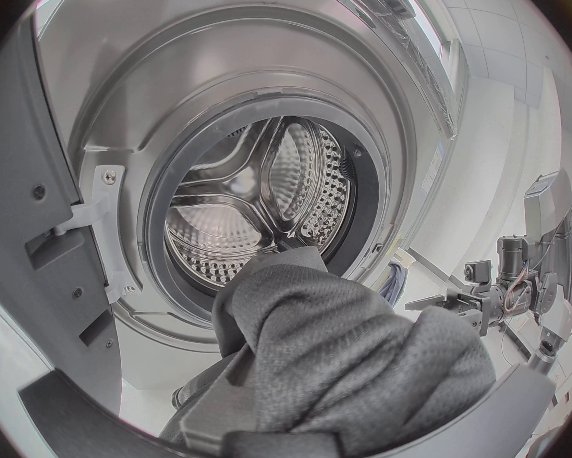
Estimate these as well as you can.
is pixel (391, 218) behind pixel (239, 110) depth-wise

Yes

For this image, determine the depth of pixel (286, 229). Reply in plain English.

The camera sees pixel (286, 229) at a depth of 22.0in.

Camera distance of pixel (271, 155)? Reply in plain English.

The depth of pixel (271, 155) is 16.4in.

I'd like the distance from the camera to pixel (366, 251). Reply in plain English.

Pixel (366, 251) sits 11.1in from the camera.

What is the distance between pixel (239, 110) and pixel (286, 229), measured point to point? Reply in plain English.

In the real scene, pixel (239, 110) and pixel (286, 229) are separated by 18.4in, point to point.

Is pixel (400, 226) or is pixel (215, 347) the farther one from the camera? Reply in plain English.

For pixel (400, 226) versus pixel (215, 347), the deeper object is pixel (400, 226).

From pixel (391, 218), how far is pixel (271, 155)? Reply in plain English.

The direct distance between pixel (391, 218) and pixel (271, 155) works out to 12.5in.

